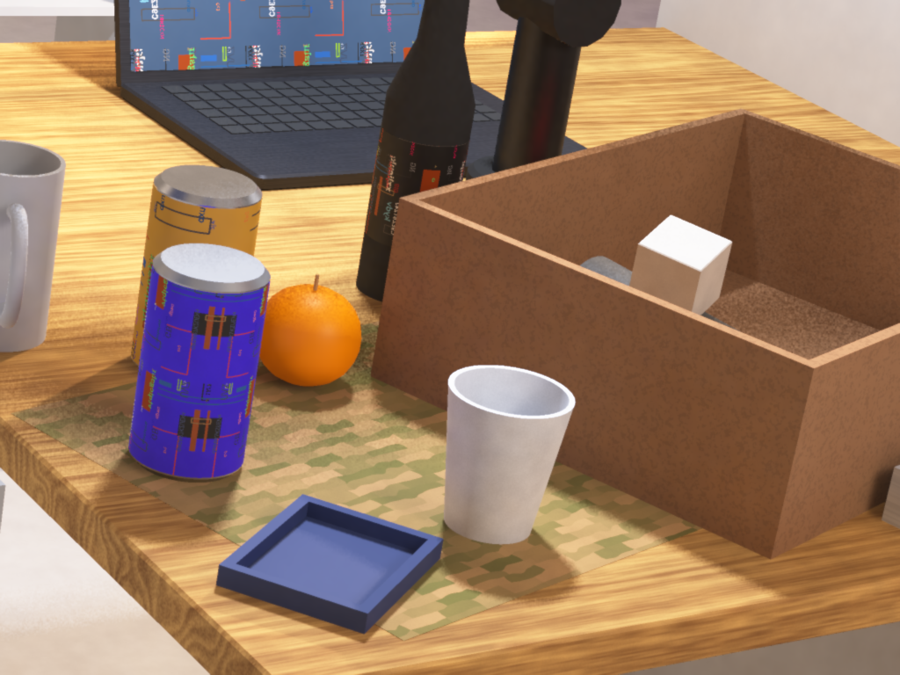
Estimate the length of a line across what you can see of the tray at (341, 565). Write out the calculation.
Actual span: about 8.9 cm
Endpoints: (252, 537), (410, 588)
Span in the image = sqrt((410 - 252)^2 + (588 - 537)^2) = 166 px
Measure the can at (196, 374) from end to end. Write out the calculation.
Actual span: about 13.4 cm
Endpoints: (181, 481), (215, 245)
Span in the image = sqrt((215 - 181)^2 + (481 - 245)^2) = 238 px
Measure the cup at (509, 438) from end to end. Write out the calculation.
Actual span: about 10.1 cm
Endpoints: (506, 543), (512, 367)
Span in the image = sqrt((512 - 506)^2 + (543 - 367)^2) = 176 px
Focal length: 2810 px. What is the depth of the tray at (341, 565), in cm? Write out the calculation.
Depth = focal length * actual span / span in the image = 2810 * 8.9 / 166 = 150.7 cm
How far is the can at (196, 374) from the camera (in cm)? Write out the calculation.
Depth = focal length * actual span / span in the image = 2810 * 13.4 / 238 = 158.2 cm
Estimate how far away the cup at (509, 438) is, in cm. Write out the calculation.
Depth = focal length * actual span / span in the image = 2810 * 10.1 / 176 = 161.3 cm
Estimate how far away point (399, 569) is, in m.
1.50
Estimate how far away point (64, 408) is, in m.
1.65
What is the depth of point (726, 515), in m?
1.62
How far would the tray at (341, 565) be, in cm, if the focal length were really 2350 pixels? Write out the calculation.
Depth = focal length * actual span / span in the image = 2350 * 8.9 / 166 = 126.0 cm
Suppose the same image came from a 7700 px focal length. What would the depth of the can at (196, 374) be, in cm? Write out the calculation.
Depth = focal length * actual span / span in the image = 7700 * 13.4 / 238 = 433.5 cm
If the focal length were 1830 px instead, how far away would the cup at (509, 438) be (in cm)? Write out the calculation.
Depth = focal length * actual span / span in the image = 1830 * 10.1 / 176 = 105.0 cm
